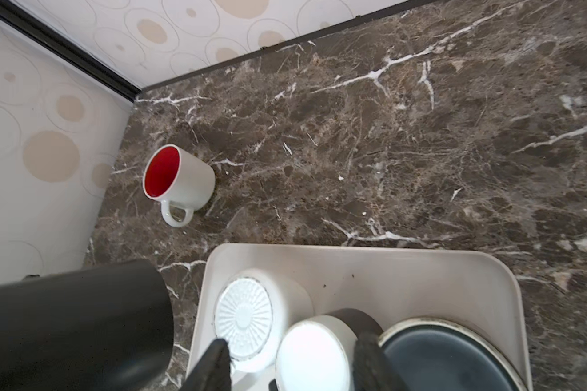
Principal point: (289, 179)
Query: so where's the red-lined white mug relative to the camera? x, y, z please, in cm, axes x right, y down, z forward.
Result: (-16.9, -0.3, 44.4)
